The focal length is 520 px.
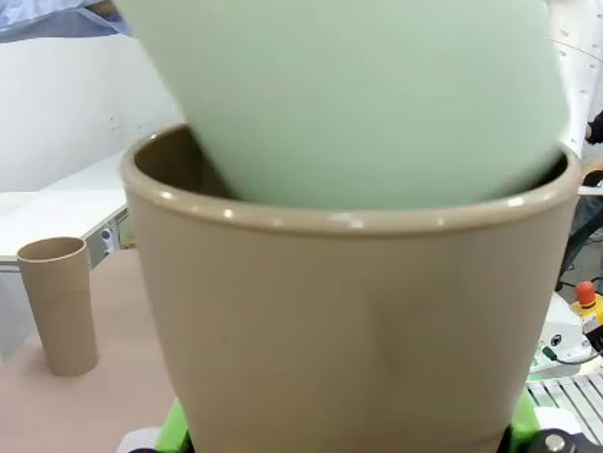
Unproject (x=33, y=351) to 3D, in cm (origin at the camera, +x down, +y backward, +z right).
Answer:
(17.2, -63.9, -36.5)

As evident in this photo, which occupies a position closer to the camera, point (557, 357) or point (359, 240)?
point (359, 240)

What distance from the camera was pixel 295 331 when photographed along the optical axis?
0.07m

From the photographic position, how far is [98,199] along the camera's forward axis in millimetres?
1481

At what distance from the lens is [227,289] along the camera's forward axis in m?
0.07

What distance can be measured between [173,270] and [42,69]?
2760 mm

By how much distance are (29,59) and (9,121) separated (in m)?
0.37

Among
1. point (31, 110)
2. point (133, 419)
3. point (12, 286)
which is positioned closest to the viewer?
point (133, 419)

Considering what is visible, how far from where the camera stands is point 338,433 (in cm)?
7.6

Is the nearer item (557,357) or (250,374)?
(250,374)

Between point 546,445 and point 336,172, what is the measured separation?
7.0cm

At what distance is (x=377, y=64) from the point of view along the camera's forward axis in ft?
0.22

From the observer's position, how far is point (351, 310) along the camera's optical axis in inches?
2.55

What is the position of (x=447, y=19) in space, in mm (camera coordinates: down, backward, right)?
(-28, -65, 20)

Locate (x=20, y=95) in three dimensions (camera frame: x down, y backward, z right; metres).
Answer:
(-0.612, -2.176, -1.323)

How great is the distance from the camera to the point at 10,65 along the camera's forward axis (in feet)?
6.78

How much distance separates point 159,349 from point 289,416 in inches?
25.00

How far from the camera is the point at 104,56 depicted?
10.373 ft

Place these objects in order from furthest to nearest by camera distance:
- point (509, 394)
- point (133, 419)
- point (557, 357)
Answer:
1. point (557, 357)
2. point (133, 419)
3. point (509, 394)

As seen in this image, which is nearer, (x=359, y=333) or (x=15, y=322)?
(x=359, y=333)

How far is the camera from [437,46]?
66 millimetres

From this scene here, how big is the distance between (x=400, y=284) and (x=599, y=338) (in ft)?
3.29

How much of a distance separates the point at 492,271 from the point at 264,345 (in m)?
0.03
